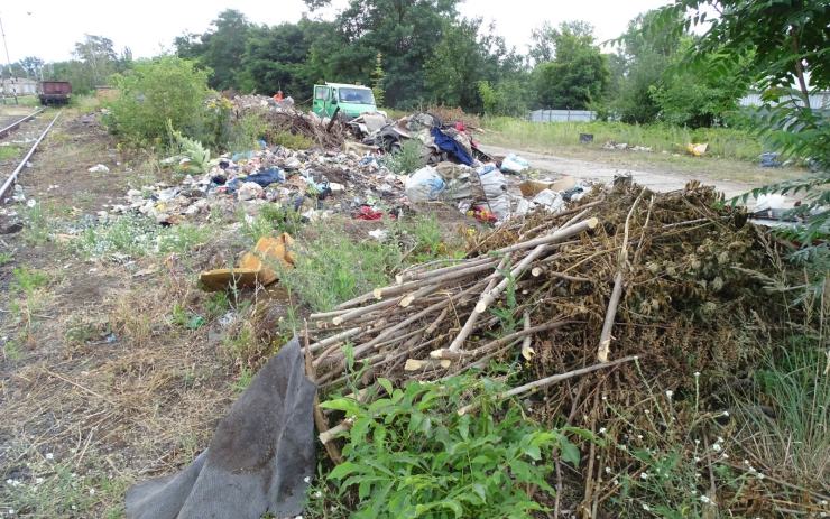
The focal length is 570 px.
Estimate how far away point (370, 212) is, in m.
7.031
